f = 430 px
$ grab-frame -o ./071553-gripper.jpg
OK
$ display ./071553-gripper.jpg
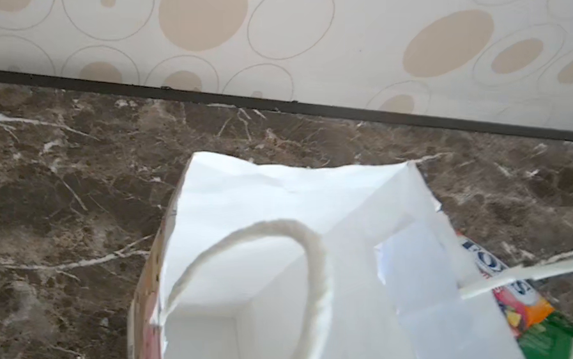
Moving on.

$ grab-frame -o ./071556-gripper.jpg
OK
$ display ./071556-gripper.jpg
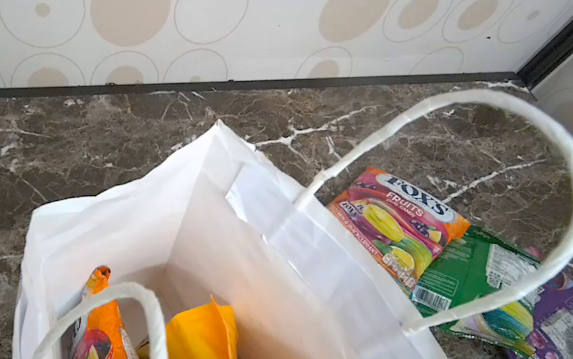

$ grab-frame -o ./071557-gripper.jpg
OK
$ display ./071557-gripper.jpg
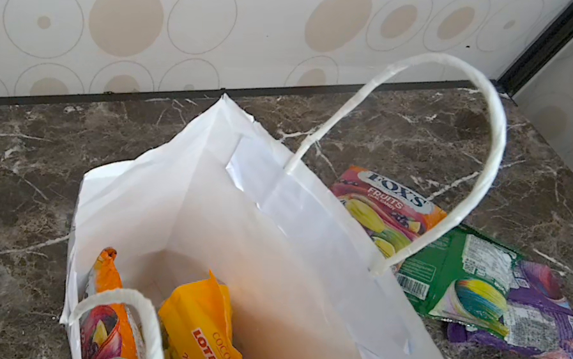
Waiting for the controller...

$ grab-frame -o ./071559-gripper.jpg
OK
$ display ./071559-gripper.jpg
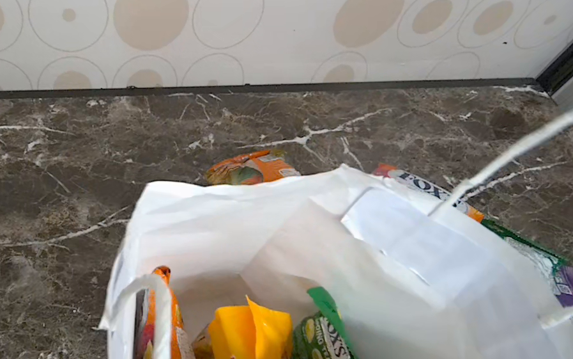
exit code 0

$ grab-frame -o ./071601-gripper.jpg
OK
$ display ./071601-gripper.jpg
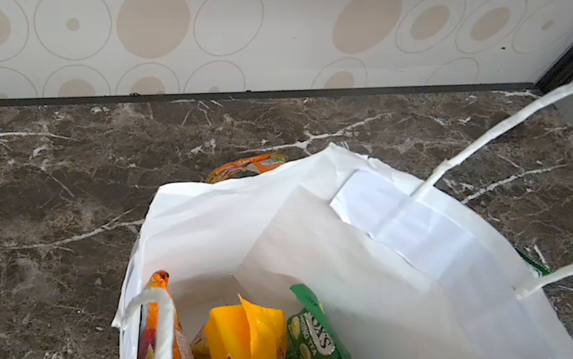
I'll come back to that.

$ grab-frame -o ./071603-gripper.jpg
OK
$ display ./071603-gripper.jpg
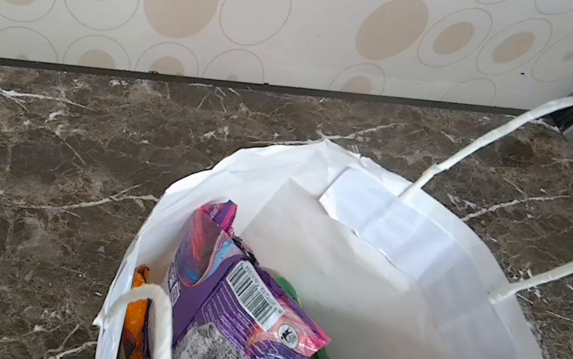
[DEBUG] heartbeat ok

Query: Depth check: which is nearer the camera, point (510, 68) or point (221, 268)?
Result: point (221, 268)
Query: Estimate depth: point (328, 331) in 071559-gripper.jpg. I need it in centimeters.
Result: 32.3 cm
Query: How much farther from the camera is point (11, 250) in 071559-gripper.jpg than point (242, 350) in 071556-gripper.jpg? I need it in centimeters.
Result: 8.8 cm
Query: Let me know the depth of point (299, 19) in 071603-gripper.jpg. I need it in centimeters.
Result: 68.0 cm
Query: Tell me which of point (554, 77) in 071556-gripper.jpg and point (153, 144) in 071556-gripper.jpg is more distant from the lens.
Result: point (554, 77) in 071556-gripper.jpg
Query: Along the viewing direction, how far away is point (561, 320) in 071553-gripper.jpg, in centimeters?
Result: 57.5 cm
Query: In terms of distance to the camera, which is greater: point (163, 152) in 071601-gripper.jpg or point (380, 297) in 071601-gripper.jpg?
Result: point (163, 152) in 071601-gripper.jpg
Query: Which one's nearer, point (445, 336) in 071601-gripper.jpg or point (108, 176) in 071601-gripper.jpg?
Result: point (445, 336) in 071601-gripper.jpg
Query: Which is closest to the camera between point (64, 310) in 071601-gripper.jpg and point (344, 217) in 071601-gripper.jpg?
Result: point (344, 217) in 071601-gripper.jpg
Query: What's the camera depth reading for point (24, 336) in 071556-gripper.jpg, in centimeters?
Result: 16.4 cm
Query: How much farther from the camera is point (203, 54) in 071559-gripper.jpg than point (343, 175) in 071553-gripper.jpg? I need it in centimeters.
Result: 42.9 cm
